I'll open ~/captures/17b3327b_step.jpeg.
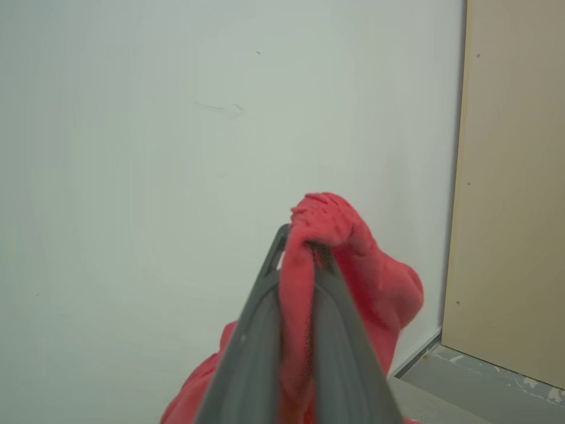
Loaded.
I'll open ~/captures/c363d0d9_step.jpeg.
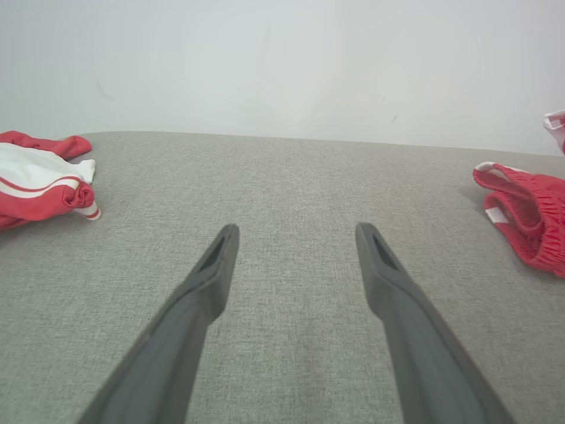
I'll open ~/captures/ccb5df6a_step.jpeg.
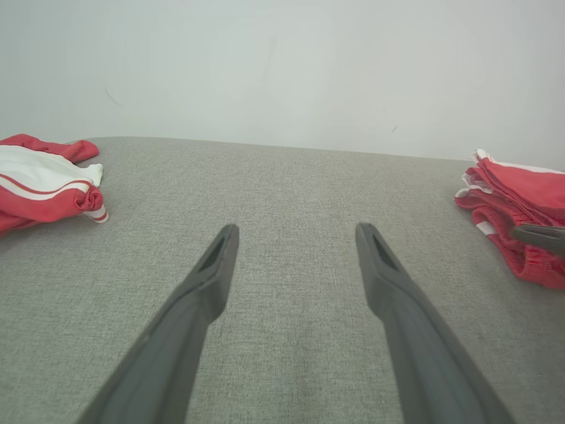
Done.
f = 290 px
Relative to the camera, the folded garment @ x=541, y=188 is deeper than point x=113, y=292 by 0.067 meters.
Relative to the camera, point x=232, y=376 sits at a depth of 0.166 meters.
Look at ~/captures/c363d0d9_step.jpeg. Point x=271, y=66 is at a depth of 0.566 meters.
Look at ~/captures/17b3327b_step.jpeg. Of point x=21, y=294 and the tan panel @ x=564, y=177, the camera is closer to point x=21, y=294.
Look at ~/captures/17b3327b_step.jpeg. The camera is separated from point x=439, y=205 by 1.038 meters.
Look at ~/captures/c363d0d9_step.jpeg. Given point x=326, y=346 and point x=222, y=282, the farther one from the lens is point x=326, y=346.
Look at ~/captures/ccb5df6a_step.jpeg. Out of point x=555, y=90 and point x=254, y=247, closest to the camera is point x=254, y=247.
